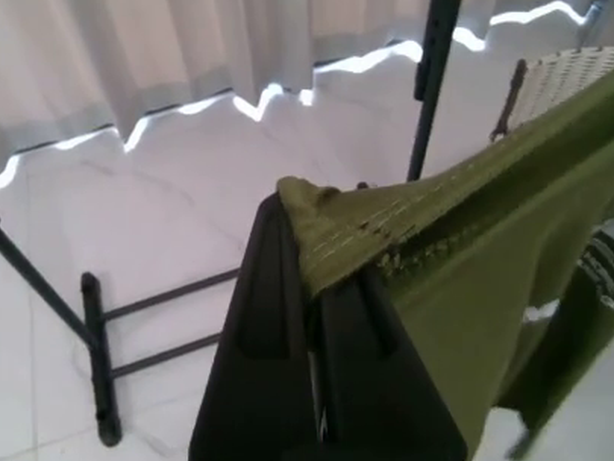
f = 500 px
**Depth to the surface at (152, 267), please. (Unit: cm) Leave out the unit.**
116.0

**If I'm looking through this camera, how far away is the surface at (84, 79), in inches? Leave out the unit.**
51.7

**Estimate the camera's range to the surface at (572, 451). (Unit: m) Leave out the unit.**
0.922

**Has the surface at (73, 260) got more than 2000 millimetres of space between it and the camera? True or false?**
False

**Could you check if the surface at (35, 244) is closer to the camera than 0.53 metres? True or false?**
False

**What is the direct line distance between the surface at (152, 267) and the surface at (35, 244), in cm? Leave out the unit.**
34.0

